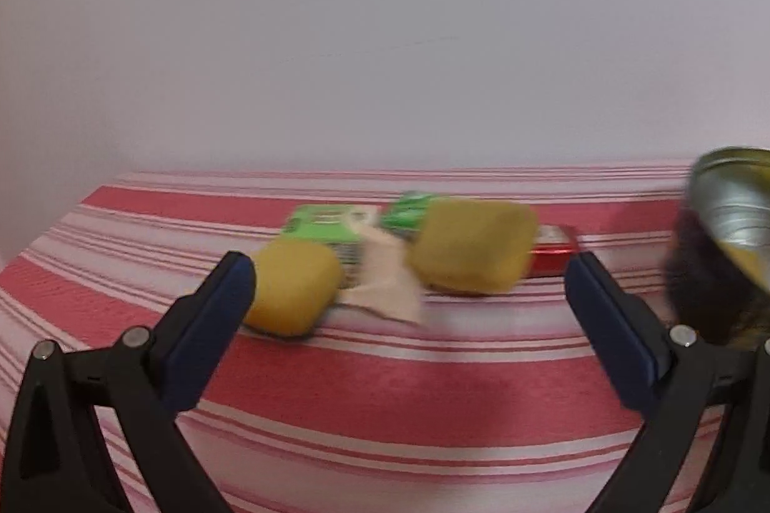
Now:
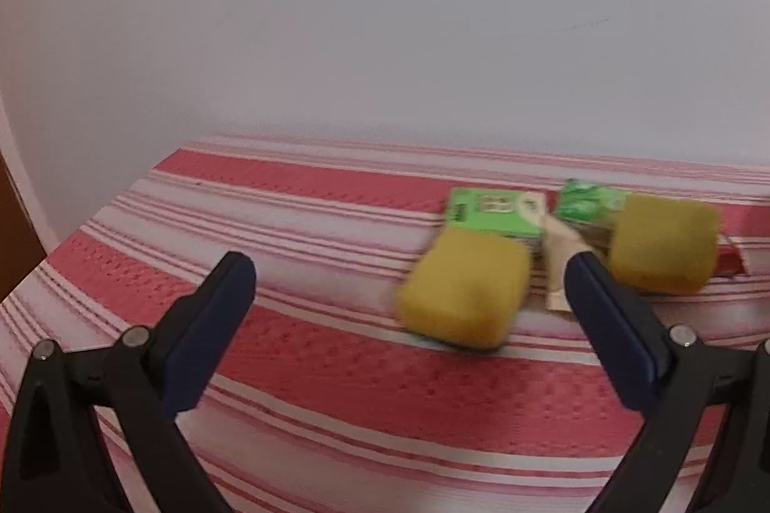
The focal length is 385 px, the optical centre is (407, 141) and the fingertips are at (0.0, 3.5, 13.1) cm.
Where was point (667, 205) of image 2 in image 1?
[471, 208]
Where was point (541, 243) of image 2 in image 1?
[359, 248]
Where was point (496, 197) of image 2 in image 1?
[328, 211]
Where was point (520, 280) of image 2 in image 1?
[328, 281]
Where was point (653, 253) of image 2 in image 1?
[455, 255]
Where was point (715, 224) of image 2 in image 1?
[530, 224]
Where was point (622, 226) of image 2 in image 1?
[426, 230]
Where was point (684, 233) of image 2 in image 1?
[488, 234]
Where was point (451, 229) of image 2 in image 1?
[279, 239]
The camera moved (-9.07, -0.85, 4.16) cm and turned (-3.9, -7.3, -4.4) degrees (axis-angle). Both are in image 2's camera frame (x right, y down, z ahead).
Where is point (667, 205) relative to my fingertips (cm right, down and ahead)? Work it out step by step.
Match in image 1: (471, 208)
Lens distortion: too large to triangulate
Depth ≈ 19.9 cm
Right of the camera ≈ 16.3 cm
Down from the camera ≈ 4.0 cm
From the fingertips = (right, down, depth) - fingertips = (16.3, 4.0, 19.9) - (0.0, 3.5, 13.1) = (16.3, 0.5, 6.8) cm
Between the fingers? no
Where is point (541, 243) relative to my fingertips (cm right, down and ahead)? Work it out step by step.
Match in image 1: (359, 248)
Lens distortion: too large to triangulate
Depth ≈ 23.4 cm
Right of the camera ≈ 8.7 cm
Down from the camera ≈ 6.6 cm
From the fingertips = (right, down, depth) - fingertips = (8.7, 6.6, 23.4) - (0.0, 3.5, 13.1) = (8.7, 3.1, 10.3) cm
Between the fingers? no
